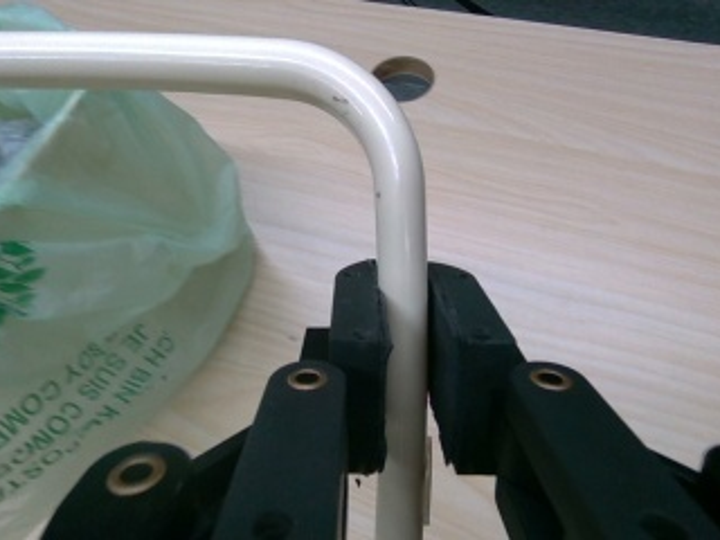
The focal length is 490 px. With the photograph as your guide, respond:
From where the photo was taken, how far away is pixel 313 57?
0.300ft

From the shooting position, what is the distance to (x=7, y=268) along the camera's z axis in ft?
0.542

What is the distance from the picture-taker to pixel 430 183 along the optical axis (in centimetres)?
32.6

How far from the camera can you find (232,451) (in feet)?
0.219

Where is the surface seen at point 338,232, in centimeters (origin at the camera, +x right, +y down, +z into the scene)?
(-1.4, -2.4, 31.5)

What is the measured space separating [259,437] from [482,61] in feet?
1.240

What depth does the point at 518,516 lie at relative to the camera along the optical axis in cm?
6.8

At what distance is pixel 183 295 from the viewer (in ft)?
0.778

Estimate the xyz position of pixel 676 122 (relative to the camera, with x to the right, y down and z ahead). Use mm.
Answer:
(214, -100, 329)

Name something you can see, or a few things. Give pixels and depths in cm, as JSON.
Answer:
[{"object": "green bag", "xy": [39, 304], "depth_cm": 17.4}]

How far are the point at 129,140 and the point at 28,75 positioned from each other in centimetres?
11.3

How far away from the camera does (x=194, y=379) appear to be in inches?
10.99

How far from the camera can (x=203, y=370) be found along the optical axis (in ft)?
0.923

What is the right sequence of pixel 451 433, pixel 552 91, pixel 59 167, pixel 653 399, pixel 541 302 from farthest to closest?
pixel 552 91 > pixel 541 302 > pixel 653 399 > pixel 59 167 > pixel 451 433

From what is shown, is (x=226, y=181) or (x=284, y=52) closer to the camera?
(x=284, y=52)

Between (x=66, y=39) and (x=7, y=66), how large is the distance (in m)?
0.012

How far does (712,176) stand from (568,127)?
3.66 inches

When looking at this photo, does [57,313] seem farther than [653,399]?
No
